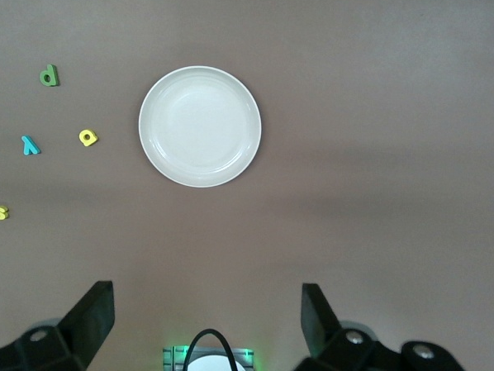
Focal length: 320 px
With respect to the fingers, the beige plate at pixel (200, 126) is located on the left.
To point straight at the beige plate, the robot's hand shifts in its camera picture up.
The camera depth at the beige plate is 537 mm.
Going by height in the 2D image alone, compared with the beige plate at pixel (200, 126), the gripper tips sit lower.
